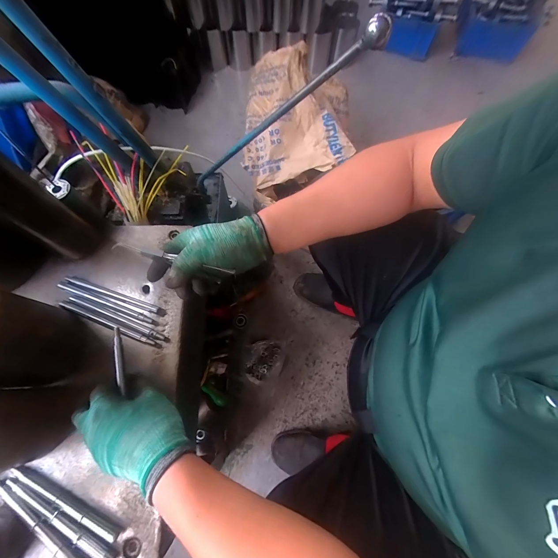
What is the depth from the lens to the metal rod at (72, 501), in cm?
31.9
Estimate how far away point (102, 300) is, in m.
0.399
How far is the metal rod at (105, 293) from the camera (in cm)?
40.8
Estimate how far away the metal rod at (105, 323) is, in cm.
39.6
